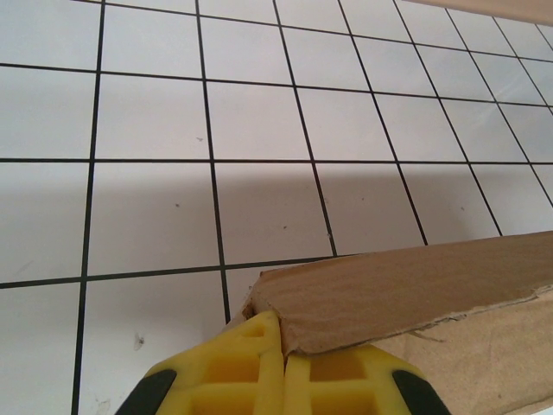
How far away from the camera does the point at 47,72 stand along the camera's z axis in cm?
30.9

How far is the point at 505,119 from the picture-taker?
0.459 meters

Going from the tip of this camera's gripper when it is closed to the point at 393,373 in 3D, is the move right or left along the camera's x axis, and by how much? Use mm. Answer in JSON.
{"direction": "right", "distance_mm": 21}

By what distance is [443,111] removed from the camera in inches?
16.93

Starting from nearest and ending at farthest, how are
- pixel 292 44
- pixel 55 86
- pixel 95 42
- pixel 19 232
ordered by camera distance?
pixel 19 232 → pixel 55 86 → pixel 95 42 → pixel 292 44

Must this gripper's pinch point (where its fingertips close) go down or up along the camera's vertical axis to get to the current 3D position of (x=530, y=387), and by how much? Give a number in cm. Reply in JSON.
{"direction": "down", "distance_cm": 3.1}

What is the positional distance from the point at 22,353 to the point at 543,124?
633 mm

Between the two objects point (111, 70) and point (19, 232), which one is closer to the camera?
point (19, 232)

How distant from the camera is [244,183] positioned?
0.311 m

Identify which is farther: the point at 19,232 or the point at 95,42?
the point at 95,42

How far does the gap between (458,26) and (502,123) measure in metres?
0.193

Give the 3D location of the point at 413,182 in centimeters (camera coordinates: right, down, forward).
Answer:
(14.8, -2.8, 36.4)

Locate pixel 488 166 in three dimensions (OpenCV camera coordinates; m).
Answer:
(0.257, -0.052, 0.407)

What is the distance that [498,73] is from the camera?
19.82 inches

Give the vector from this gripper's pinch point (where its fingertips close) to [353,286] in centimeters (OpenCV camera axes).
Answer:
(2.3, -1.1, 1.0)

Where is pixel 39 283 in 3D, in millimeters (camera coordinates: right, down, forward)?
(-163, 51, 234)

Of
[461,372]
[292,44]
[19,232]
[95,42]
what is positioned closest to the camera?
[461,372]

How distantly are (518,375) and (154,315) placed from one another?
0.213 m

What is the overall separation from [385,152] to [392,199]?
0.058m

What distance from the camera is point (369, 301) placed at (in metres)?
0.096

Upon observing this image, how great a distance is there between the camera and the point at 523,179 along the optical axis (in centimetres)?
41.3

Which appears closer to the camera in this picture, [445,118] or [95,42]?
[95,42]

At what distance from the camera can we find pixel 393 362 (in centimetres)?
6.8

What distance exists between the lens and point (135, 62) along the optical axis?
0.339 meters

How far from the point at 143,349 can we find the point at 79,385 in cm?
4.1

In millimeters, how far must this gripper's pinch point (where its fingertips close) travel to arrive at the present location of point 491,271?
82

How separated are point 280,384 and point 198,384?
0.048 feet
